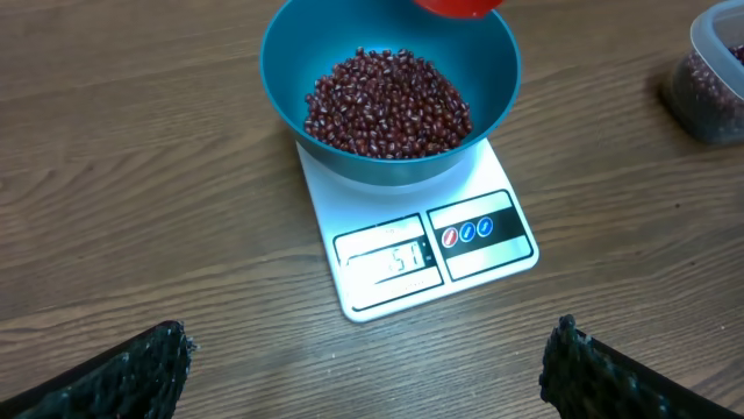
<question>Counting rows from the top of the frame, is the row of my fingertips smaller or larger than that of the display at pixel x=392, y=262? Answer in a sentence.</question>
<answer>The row number is larger for the fingertips.</answer>
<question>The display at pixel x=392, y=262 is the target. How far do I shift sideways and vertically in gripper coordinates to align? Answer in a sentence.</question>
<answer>To center the display at pixel x=392, y=262 on the tool axis, the gripper moves 1 cm right and 8 cm down.</answer>
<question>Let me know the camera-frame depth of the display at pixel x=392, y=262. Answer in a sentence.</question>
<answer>The camera's distance to the display at pixel x=392, y=262 comes out to 27 cm.</answer>
